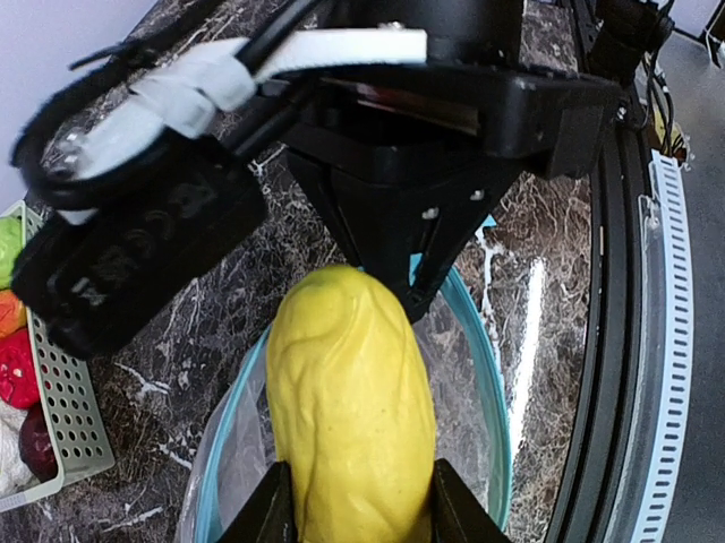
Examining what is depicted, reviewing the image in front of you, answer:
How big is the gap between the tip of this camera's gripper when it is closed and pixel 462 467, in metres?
0.204

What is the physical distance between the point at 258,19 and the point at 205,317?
1.408ft

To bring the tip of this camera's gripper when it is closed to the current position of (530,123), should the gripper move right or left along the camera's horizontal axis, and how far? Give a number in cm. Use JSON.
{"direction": "right", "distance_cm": 2.7}

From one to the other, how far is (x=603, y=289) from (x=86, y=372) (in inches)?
19.36

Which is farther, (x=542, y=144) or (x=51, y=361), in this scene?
(x=51, y=361)

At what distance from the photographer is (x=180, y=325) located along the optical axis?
0.327 meters

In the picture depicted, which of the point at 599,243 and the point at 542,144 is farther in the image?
the point at 599,243

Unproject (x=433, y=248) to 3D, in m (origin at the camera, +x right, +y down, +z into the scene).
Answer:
(0.027, -0.008, 0.130)

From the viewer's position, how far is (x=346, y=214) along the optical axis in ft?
0.344

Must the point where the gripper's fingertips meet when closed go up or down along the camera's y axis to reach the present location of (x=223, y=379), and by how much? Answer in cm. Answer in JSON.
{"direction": "down", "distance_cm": 3.6}

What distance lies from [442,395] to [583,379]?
0.407ft

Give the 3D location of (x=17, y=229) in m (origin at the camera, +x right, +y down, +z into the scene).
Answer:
(-0.334, -0.044, 0.285)

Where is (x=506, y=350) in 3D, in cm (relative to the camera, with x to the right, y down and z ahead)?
(12.4, 6.2, 29.2)

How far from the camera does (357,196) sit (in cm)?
9.4

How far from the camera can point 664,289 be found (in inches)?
11.31

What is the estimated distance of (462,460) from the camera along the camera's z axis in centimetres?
25.8

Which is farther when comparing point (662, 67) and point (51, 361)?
point (662, 67)

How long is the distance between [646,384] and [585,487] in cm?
10.4

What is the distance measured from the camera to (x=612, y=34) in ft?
1.029

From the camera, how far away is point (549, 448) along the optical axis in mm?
261

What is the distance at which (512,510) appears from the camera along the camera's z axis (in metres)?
0.248

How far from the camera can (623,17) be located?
27.5 cm

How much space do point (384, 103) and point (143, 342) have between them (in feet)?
1.095

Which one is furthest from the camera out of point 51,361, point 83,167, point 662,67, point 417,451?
point 662,67

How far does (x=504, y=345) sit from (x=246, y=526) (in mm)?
272

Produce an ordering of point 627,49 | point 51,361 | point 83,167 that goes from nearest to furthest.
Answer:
point 83,167 → point 51,361 → point 627,49

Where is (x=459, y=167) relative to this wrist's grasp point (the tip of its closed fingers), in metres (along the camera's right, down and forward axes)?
(0.025, -0.081, 0.003)
